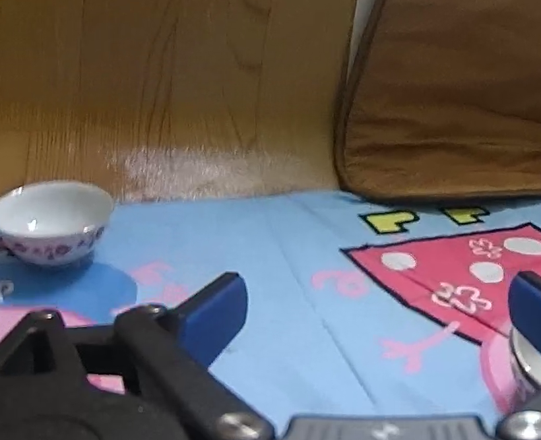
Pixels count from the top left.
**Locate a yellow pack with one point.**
No yellow pack visible

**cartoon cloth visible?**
Yes

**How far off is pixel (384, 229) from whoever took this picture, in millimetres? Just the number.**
416

